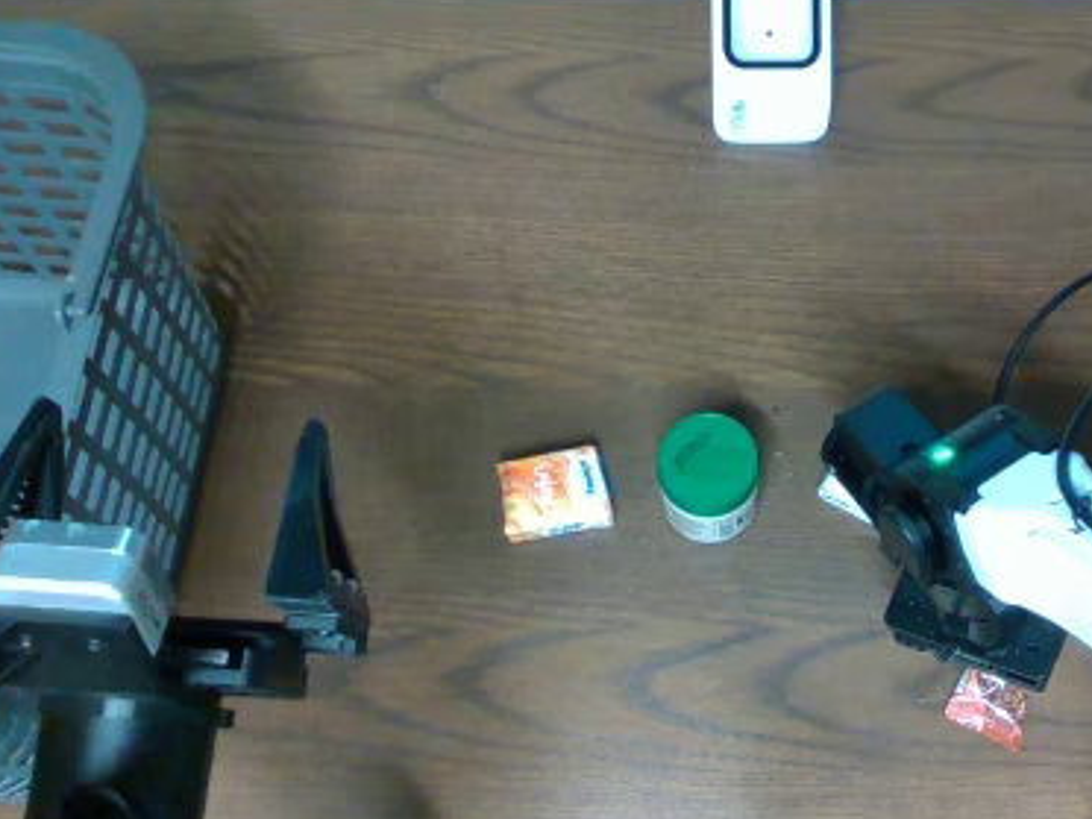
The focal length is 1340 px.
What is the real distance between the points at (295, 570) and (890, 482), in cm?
30.0
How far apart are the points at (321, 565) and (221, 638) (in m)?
0.065
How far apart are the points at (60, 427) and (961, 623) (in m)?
0.461
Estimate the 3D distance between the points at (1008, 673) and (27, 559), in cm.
52.3
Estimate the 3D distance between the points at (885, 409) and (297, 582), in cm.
36.0
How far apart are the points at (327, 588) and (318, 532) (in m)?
0.023
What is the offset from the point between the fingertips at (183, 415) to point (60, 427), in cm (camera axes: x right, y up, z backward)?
-4.7, -0.4, -0.3
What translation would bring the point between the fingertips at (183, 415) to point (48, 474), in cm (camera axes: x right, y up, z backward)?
-5.0, -2.2, 0.1
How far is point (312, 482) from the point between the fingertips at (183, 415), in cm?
6.2
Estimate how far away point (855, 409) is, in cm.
72.4
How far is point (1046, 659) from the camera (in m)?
0.766
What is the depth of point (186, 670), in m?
0.446
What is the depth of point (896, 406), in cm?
72.1
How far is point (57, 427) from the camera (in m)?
0.499
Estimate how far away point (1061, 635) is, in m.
0.769
